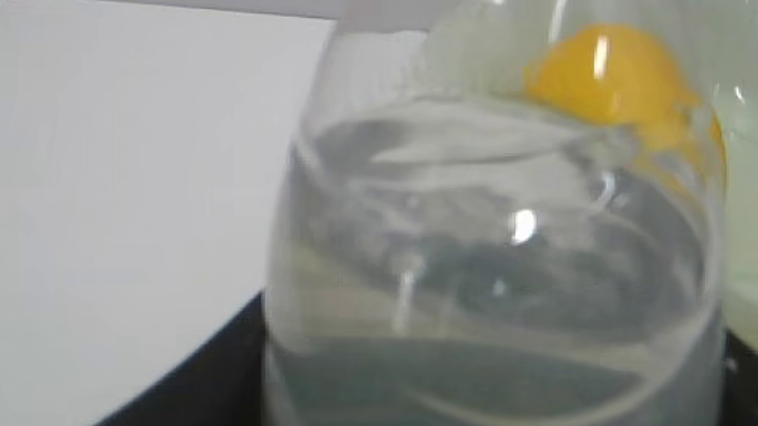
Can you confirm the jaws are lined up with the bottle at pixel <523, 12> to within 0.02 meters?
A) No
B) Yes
A) No

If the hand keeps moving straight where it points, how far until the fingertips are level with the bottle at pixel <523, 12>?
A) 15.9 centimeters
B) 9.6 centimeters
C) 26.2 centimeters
C) 26.2 centimeters

